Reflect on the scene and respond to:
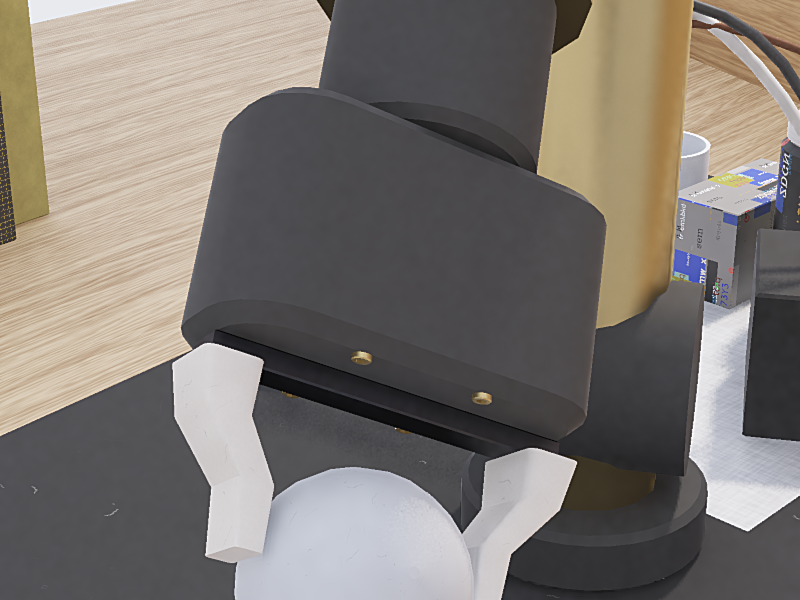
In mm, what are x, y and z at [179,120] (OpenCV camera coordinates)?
(-693, -564, 4868)

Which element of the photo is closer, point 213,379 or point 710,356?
point 213,379

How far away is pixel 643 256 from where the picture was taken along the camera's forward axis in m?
0.785

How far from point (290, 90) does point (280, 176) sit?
2.5 cm

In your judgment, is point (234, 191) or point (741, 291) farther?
point (741, 291)

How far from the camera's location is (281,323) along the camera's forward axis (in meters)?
0.356

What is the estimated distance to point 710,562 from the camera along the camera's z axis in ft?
2.774

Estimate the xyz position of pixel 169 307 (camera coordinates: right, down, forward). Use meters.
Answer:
(-0.525, 0.017, 3.528)

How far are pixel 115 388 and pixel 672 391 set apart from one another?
42.2 cm

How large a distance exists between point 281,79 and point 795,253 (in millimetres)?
4419

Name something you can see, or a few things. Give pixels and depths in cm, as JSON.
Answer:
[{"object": "box", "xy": [724, 230], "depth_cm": 113.9}]

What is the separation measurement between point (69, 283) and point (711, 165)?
6.159ft

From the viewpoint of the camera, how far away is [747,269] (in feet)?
3.799

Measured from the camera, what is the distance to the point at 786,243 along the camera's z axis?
1012 mm

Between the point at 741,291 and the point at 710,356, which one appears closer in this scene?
the point at 710,356

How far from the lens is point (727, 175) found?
1.207 metres

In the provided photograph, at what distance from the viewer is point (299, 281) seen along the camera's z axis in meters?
0.357

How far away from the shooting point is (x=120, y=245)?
12.742ft
